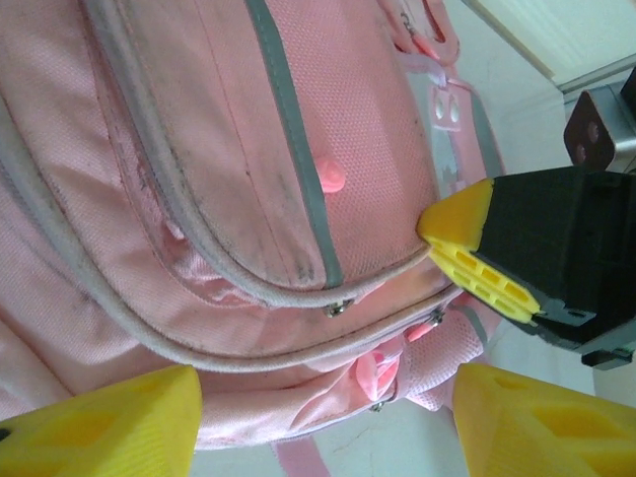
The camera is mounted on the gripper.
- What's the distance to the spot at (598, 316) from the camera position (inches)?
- Looks like 5 in.
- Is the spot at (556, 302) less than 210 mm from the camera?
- Yes.
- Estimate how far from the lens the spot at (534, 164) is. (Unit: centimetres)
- 54 cm from the camera.
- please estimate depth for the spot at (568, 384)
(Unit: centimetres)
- About 51 cm.
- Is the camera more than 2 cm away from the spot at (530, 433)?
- Yes.
